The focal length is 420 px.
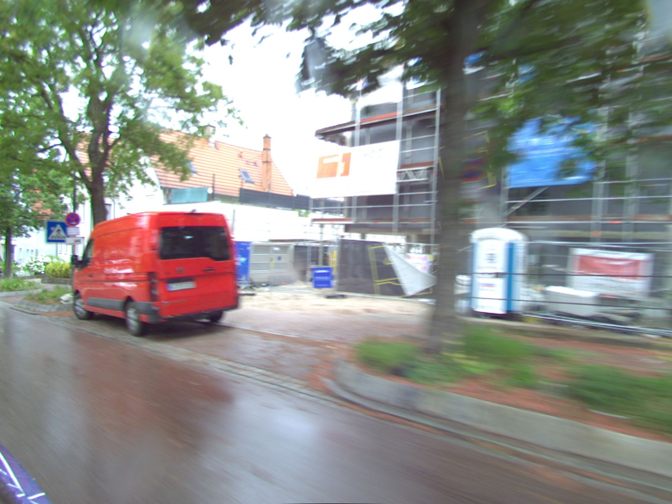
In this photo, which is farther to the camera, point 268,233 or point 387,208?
point 268,233

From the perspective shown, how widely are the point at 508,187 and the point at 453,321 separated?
5728 millimetres

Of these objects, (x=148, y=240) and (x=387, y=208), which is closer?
(x=148, y=240)

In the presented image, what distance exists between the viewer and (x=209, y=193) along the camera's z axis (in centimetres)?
2261

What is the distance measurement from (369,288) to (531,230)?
5.61m

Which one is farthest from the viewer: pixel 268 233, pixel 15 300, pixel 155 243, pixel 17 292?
pixel 268 233

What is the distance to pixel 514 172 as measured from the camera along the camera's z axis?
13.1m

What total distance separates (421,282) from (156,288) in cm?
835

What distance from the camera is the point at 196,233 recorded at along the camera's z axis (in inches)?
328

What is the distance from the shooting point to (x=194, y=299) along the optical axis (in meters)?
8.21

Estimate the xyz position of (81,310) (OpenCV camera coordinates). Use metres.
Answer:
(-6.55, 1.47, 10.76)

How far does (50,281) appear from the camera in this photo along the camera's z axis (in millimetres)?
25426

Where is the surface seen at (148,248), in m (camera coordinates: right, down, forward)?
(-3.50, -0.07, 7.80)

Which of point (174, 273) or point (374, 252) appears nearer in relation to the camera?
point (174, 273)

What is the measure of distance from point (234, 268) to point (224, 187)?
69.9 feet

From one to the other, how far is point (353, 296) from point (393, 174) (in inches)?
197

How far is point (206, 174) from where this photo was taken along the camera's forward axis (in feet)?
94.2

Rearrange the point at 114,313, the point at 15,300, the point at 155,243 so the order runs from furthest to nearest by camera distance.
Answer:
1. the point at 15,300
2. the point at 114,313
3. the point at 155,243

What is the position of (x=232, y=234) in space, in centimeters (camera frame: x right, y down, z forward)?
(-223, -37, 902)

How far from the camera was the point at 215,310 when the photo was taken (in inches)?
336

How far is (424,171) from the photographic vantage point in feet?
52.9

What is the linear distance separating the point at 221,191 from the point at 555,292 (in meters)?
22.8

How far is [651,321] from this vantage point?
372 inches
